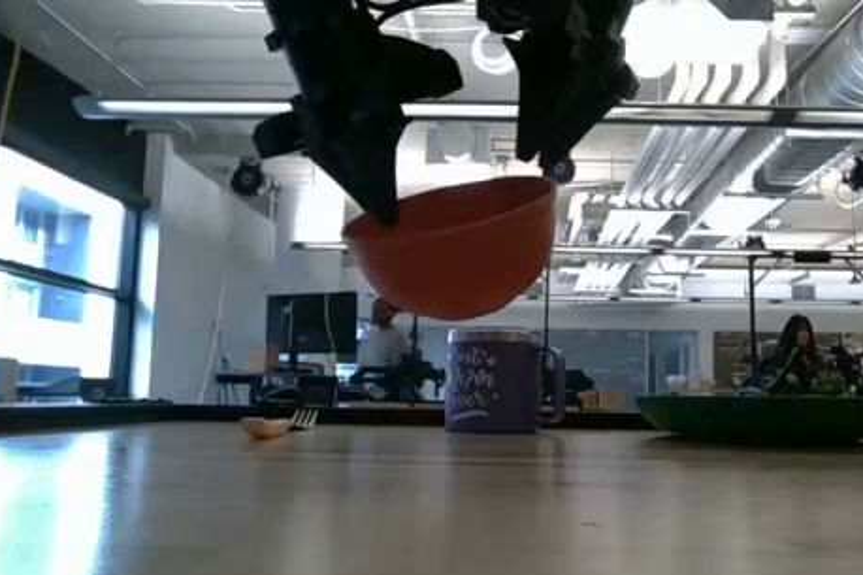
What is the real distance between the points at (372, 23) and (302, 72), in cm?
6.4
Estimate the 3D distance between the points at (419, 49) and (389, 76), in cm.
11.5
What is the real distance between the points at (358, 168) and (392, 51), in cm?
9.0
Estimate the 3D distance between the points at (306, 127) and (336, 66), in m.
0.06
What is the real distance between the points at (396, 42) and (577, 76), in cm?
14.5
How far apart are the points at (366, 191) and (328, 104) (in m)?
0.07
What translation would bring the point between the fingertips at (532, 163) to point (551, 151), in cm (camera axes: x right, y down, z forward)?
1.5, -1.3, 1.3
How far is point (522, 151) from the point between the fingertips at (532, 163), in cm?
2.5
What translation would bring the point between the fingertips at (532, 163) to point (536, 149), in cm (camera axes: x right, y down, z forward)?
0.2, -0.1, -2.9
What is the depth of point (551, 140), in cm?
47.4
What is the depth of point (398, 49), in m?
0.45
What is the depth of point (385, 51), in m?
0.43
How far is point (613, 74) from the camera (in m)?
0.51
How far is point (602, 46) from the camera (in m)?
0.45
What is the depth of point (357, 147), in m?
0.43
